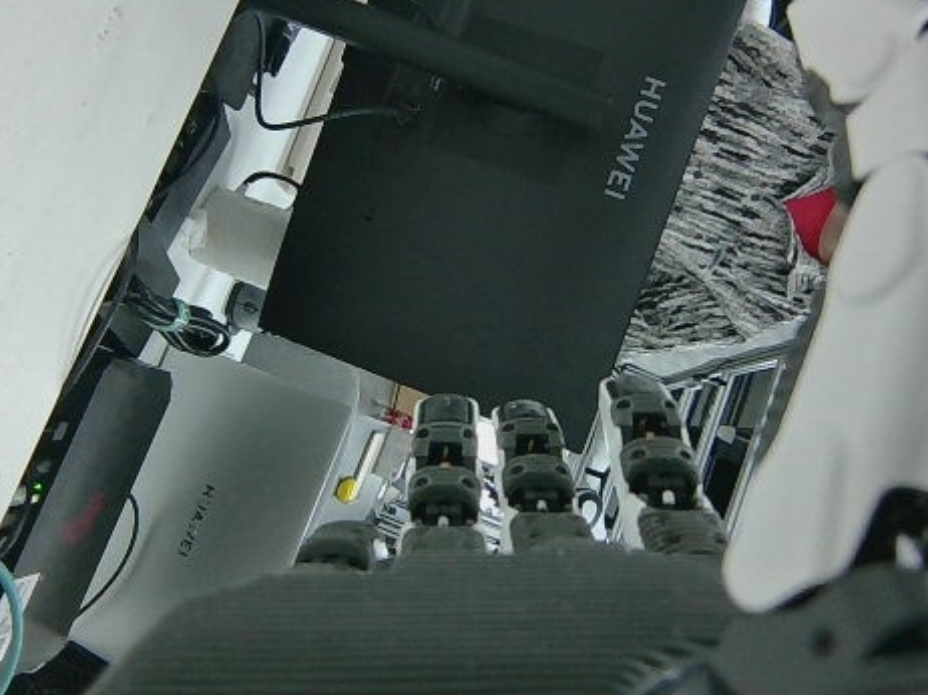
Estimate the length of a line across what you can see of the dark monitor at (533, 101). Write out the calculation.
Physical size ≈ 28.0 cm
Opposite edges: (369, 42), (688, 158)
Size in the image = √((688 - 369)² + (158 - 42)²) = 339 px
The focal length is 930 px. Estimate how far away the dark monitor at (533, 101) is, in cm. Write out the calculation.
Distance = focal length · physical size / size in the image = 930 · 28.0 / 339 = 76.8 cm
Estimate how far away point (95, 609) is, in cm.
92.1
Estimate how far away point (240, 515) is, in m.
0.898
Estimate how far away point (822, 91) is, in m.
0.125
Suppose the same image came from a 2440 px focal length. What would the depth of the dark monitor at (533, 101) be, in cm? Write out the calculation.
Distance = focal length · physical size / size in the image = 2440 · 28.0 / 339 = 201.5 cm
